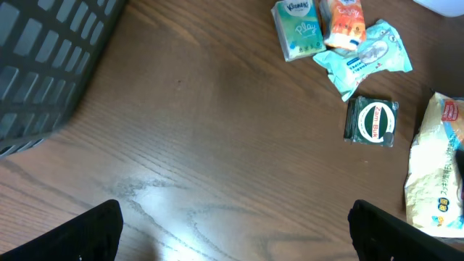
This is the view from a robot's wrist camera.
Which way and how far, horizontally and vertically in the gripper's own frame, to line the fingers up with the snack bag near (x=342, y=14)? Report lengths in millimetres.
The alignment correction needed for the snack bag near (x=342, y=14) in gripper coordinates is 135 millimetres to the right and 75 millimetres up.

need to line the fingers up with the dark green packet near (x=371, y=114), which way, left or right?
The dark green packet near (x=371, y=114)? right.

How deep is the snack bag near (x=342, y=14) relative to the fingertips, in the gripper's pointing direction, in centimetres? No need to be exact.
25 centimetres or so.

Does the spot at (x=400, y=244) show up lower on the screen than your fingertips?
Yes.

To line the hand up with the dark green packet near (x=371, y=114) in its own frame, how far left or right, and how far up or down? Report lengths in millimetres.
The gripper should go 190 millimetres to the right and 50 millimetres down.

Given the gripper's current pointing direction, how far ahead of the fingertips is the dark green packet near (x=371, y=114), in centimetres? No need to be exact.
Approx. 23 centimetres.

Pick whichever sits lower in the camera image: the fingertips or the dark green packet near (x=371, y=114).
In the camera image, the fingertips appear lower than the dark green packet near (x=371, y=114).

